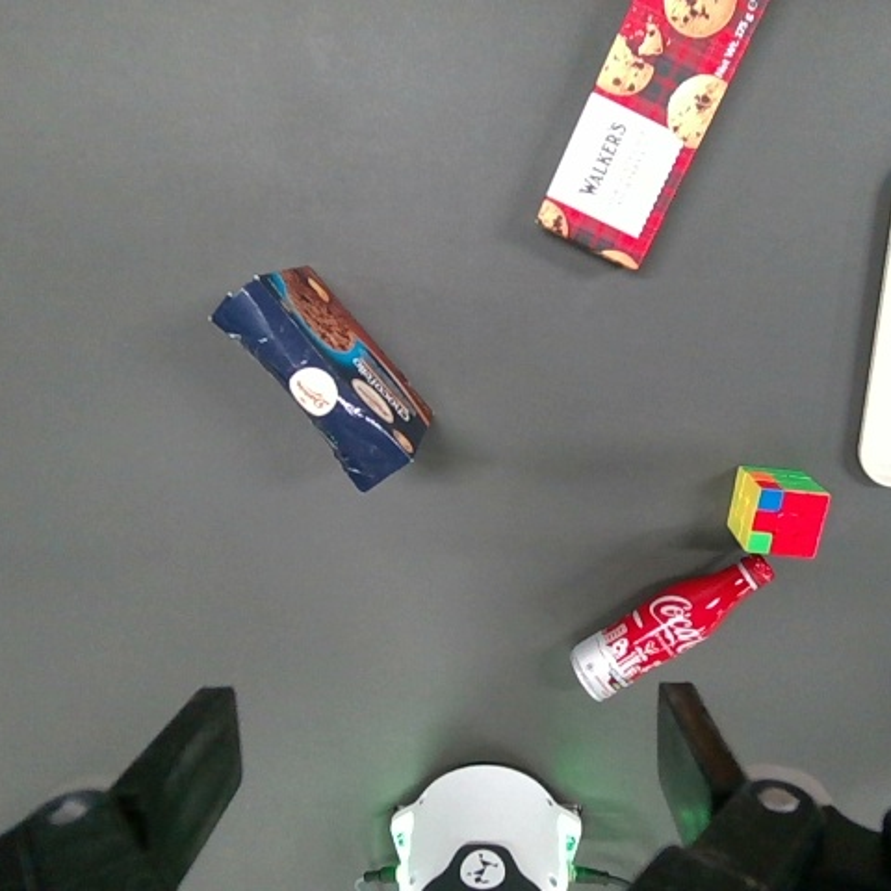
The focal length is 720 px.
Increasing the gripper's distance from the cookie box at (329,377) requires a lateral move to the right.
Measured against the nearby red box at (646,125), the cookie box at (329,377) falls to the left in the image.
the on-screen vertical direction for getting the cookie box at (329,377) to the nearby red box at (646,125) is up
